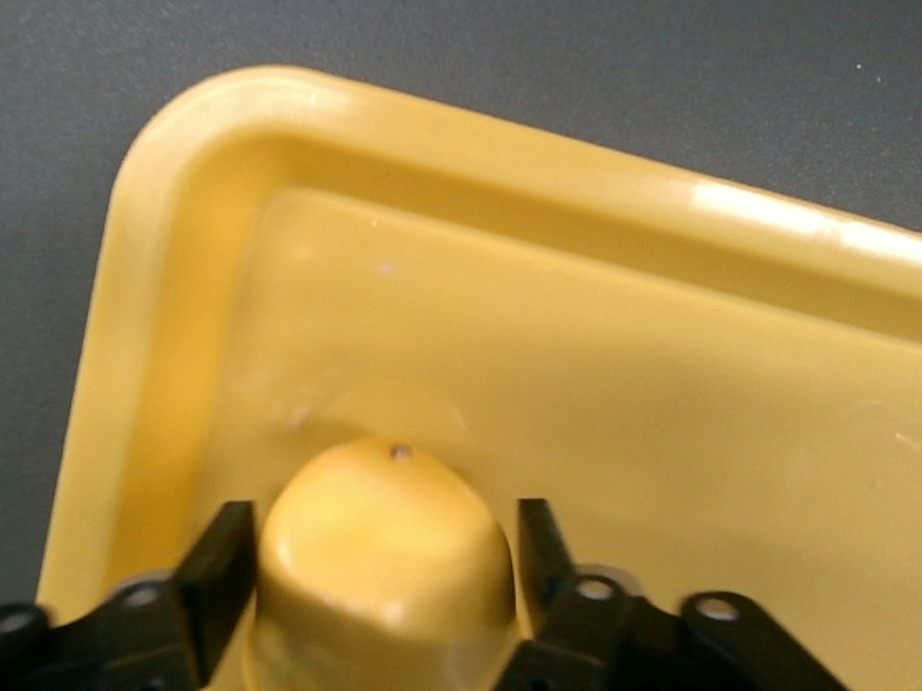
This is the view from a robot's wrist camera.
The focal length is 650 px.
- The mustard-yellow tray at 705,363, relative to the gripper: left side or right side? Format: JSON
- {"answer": "right"}
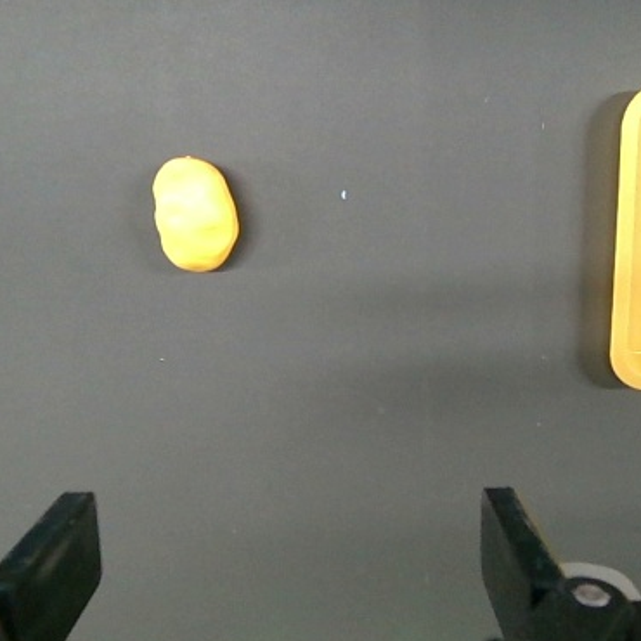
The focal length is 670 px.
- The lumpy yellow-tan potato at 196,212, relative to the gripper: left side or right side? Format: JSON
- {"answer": "left"}
